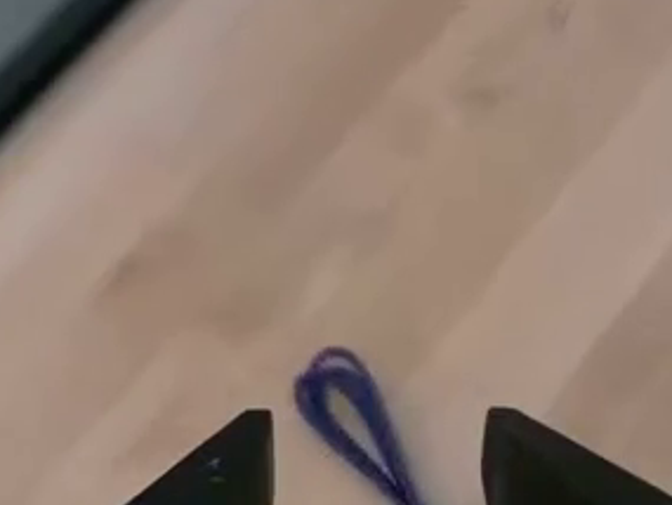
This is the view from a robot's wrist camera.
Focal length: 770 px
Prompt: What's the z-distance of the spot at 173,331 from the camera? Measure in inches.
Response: 12.8 in

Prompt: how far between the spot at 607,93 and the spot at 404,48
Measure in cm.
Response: 9.5 cm

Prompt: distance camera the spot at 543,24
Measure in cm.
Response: 35.7 cm

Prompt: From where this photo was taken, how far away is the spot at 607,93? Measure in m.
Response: 0.332 m

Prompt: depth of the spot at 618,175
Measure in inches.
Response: 12.3 in

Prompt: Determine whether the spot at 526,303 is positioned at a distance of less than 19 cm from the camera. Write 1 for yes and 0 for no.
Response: 0

